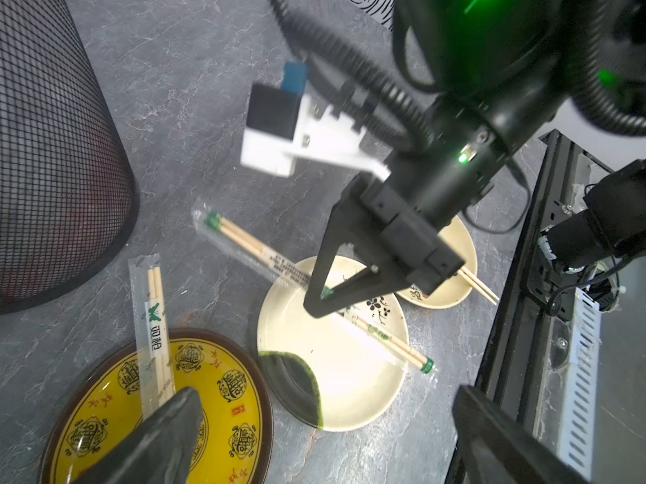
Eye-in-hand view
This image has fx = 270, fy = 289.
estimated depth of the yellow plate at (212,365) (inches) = 9.3
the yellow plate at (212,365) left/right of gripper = left
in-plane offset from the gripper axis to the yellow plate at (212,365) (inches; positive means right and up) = (-3.9, -4.3)
